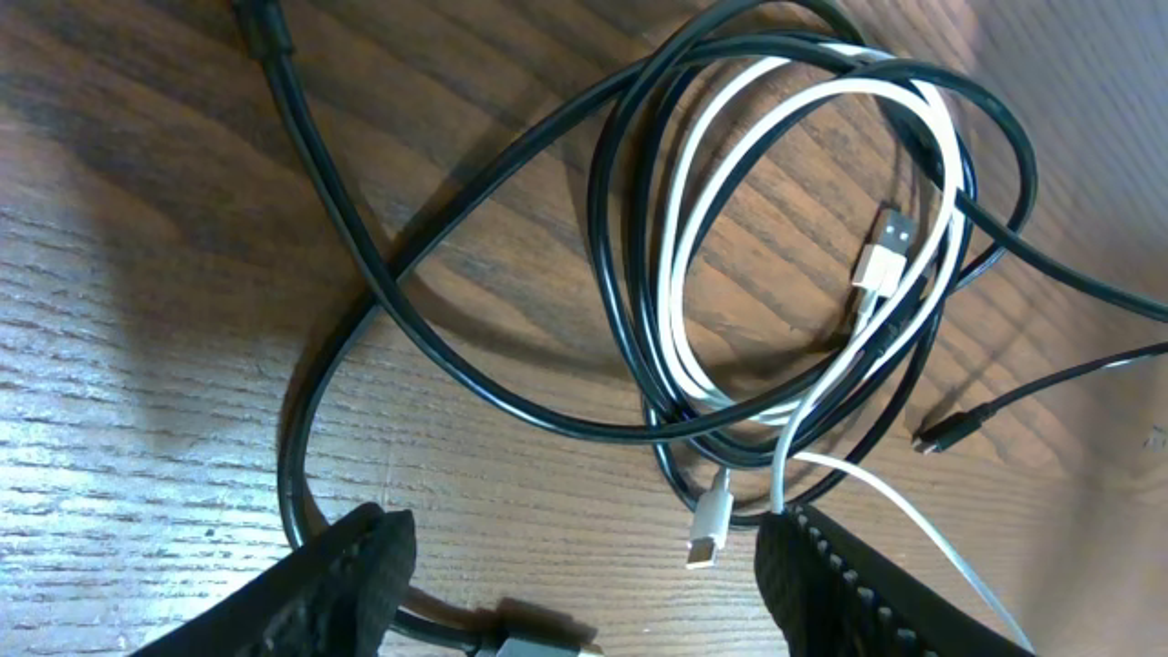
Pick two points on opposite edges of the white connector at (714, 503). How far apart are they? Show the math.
Actual size ~ 2.8 cm
Edges: (702, 565), (721, 469)
Apparent size = sqrt((721 - 702)**2 + (565 - 469)**2) = 98 px
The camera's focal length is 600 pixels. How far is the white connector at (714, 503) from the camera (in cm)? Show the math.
Distance from the camera = focal length * actual size / apparent size = 600 * 2.8 / 98 = 17.1 cm
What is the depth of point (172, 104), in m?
0.093
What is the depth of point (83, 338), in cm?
9.6
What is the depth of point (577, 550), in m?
0.165
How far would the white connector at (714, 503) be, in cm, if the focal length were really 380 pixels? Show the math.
Distance from the camera = focal length * actual size / apparent size = 380 * 2.8 / 98 = 10.9 cm
